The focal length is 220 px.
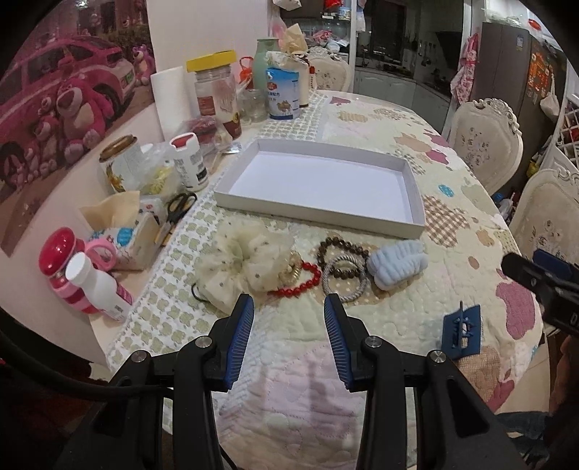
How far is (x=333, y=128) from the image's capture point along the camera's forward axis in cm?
57.4

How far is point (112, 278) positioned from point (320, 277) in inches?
10.86

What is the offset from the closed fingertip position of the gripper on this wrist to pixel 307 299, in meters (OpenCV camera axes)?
(0.021, 0.033, 0.126)

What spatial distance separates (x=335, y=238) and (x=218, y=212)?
193 mm

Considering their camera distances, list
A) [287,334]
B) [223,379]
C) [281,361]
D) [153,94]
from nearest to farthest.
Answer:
[223,379] → [281,361] → [287,334] → [153,94]

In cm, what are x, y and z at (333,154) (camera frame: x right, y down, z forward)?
(9.4, -19.1, 44.6)

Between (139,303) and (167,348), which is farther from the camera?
(139,303)

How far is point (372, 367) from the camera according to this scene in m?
0.07

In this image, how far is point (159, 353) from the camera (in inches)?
8.09

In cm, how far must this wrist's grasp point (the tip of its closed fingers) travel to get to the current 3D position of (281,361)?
12.0

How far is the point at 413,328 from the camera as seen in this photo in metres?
0.22

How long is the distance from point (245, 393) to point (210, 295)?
112 millimetres

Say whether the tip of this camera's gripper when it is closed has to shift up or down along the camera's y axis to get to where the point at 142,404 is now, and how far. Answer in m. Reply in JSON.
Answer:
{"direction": "down", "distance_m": 0.018}

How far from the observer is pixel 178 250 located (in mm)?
305

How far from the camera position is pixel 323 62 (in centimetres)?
119.1

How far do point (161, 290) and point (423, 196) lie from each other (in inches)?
18.81

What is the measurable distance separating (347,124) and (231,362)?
0.69 m

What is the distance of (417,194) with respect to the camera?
0.34 metres

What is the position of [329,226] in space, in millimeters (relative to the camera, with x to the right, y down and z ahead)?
(60, -24, 329)

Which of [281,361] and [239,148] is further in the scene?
[239,148]

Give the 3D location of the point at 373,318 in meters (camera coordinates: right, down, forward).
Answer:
(0.099, 0.089, 0.237)

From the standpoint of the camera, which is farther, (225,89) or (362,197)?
(225,89)

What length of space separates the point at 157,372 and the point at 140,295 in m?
0.26

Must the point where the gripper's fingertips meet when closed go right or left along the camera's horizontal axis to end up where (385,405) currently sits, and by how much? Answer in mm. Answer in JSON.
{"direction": "right", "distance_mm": 28}

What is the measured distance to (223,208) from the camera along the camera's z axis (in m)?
0.36

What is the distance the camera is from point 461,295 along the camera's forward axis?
0.794ft

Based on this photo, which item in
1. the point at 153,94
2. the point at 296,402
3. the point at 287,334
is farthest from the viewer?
the point at 153,94
